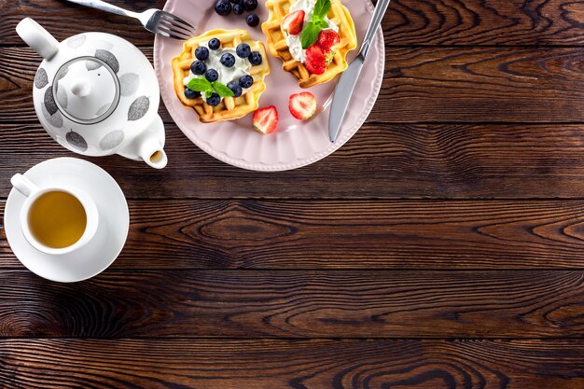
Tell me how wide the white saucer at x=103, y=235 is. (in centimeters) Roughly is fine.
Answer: Approximately 16 centimetres.
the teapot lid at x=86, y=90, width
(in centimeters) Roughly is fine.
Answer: About 7 centimetres.
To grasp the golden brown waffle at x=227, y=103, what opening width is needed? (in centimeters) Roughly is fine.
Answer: Roughly 11 centimetres.
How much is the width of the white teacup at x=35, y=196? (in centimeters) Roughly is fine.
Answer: Just about 8 centimetres.
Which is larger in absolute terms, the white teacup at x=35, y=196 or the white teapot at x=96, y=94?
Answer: Larger one: the white teapot.
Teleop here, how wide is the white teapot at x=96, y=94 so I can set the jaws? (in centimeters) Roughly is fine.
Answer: 13 centimetres, roughly.
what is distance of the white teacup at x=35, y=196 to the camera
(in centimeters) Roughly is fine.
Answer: Around 101 centimetres.
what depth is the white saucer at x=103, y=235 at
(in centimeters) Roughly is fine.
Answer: It's 106 centimetres away.
